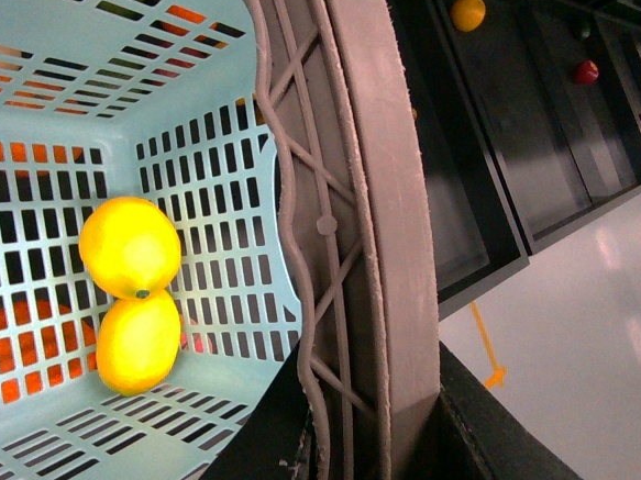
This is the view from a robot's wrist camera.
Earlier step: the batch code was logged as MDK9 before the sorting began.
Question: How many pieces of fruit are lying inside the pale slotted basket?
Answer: There are two pieces of fruit inside it.

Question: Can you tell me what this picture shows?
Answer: A pale plastic basket full of slots holds two yellow, lemon-like fruits, with a brownish ribbed piece across the foreground and dark trays off to the right.

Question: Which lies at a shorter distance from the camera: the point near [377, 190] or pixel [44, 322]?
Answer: point near [377, 190]

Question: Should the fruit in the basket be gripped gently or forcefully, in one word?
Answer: Gently

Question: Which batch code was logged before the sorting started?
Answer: Batch code MDK9

